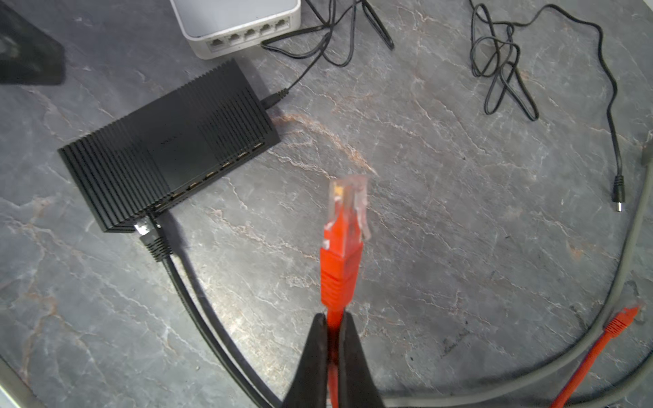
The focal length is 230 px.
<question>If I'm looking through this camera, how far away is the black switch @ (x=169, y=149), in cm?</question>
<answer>17.3 cm</answer>
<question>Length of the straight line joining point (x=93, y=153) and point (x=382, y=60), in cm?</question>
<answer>25.5 cm</answer>
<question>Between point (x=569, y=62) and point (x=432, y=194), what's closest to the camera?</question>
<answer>Point (x=432, y=194)</answer>
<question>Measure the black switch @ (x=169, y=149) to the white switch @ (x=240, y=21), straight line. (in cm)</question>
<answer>11.7 cm</answer>
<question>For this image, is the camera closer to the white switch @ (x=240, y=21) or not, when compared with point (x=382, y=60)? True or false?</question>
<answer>True</answer>
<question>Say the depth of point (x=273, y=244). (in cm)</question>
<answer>19.8 cm</answer>
